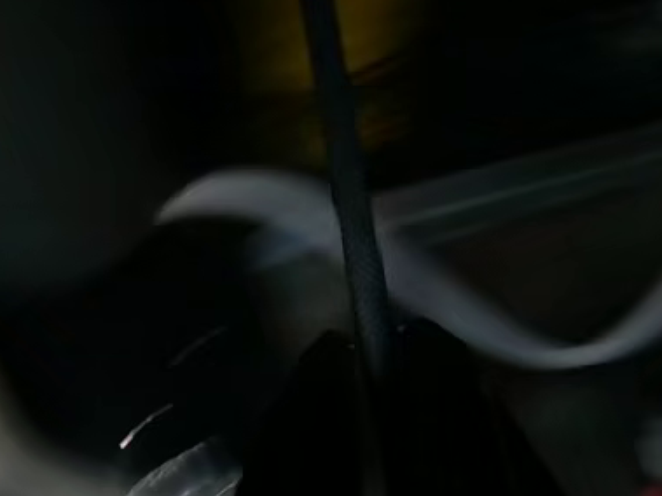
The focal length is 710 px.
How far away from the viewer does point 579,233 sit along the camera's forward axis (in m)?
0.386

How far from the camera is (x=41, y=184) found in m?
0.251

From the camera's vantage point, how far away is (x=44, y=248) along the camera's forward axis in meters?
0.270

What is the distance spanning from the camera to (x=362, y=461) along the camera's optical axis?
0.258ft

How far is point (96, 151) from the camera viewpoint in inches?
10.04

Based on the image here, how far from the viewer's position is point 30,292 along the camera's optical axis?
0.284 meters

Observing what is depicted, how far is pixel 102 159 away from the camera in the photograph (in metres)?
0.259

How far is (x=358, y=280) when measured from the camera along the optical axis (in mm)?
99

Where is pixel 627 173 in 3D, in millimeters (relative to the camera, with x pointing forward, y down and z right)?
(381, -39, 157)

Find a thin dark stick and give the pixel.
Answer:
(325, 116)

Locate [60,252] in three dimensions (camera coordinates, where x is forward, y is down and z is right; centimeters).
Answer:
(27.3, 0.2, -10.6)
